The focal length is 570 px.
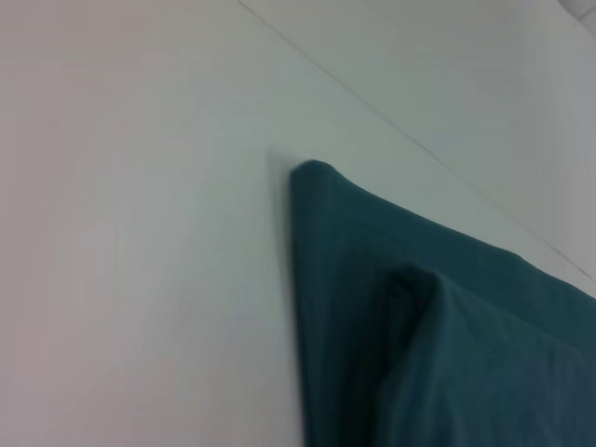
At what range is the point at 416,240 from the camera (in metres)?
0.29

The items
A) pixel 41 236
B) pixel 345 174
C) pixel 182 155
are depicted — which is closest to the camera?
pixel 41 236

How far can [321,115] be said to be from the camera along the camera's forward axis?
29.7 centimetres

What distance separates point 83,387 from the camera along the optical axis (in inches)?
6.19

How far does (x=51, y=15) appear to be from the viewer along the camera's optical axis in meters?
0.21

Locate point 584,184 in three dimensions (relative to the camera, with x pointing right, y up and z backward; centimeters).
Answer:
(26.7, 3.8, -52.4)

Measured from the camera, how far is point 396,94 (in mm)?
364

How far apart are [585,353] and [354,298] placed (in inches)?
8.19

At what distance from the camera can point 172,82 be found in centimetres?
23.6

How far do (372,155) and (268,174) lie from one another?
84 mm

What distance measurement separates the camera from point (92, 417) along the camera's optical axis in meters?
0.15

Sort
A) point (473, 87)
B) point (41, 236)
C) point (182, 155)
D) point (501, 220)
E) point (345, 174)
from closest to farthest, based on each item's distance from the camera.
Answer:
point (41, 236) < point (182, 155) < point (345, 174) < point (501, 220) < point (473, 87)

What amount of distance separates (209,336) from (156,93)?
10.1 centimetres

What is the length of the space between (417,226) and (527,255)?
0.12 metres

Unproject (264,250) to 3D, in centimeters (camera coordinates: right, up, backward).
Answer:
(-1.1, -1.0, -22.5)

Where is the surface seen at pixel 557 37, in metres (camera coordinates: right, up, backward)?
(0.338, 0.241, -0.729)

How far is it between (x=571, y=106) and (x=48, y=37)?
573 mm

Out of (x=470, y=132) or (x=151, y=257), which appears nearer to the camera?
(x=151, y=257)

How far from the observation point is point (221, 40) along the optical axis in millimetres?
271

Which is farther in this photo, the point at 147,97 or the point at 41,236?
the point at 147,97

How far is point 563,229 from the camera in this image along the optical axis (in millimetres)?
441

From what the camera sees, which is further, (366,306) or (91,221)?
(366,306)

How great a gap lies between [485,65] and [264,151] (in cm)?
32.5
